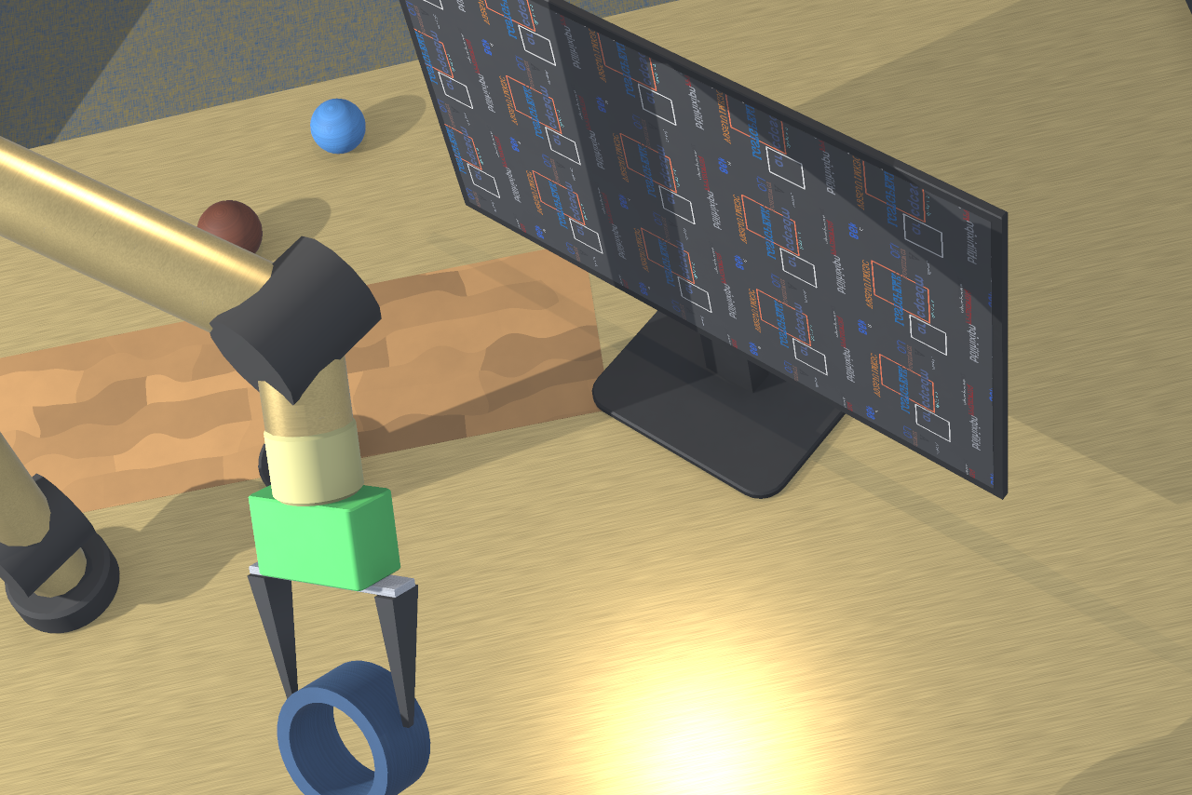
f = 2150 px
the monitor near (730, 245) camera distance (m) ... 1.81
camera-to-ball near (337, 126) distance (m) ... 2.24
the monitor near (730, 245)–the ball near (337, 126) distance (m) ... 0.60
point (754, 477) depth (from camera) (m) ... 1.96
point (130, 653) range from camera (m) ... 1.97
